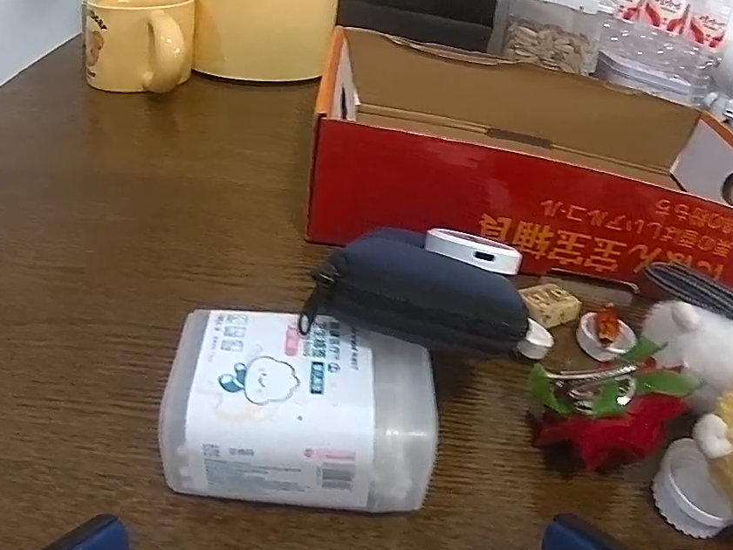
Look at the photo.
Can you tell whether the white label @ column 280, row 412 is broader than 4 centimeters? Yes.
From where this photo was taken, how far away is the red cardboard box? It's 30.2 centimeters away.
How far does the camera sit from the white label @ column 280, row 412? The depth is 19.1 centimeters.
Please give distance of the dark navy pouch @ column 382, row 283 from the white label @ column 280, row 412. ~5.1 centimeters
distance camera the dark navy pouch Roughly 20.1 centimeters.
